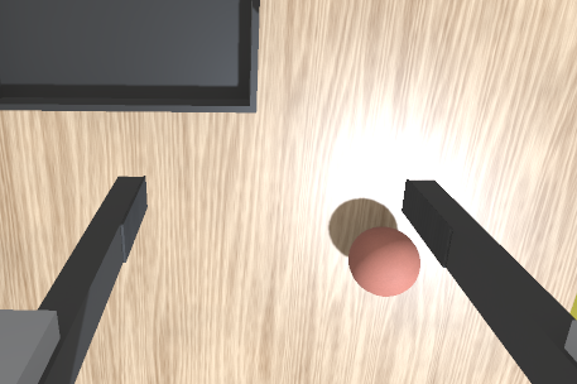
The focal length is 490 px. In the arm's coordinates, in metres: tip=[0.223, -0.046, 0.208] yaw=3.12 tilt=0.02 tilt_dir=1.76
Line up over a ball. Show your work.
Ball: at (384, 262)
Where the gripper would land: (257, 102)
Gap right in the image ≈ 0.070 m
Gap up in the image ≈ -0.080 m
Image right, in the arm's axes = (cos(yaw), sin(yaw)) = (cos(3.12), sin(3.12)) = (-1.000, 0.022)
Image up, in the arm's axes = (-sin(yaw), cos(yaw)) = (-0.022, -1.000)
Move = gap right · image right + gap up · image up = 0.070 · (-1.000, 0.022) + (-0.080) · (-0.022, -1.000) = (-0.068, 0.082) m
Goal = tip + move = (0.223, -0.046) + (-0.068, 0.082) = (0.155, 0.036) m
Length of the move = √((-0.068)² + 0.082²) = 0.107 m
Already lined up (within 0.02 m)? 0.107 ≥ 0.02, so no
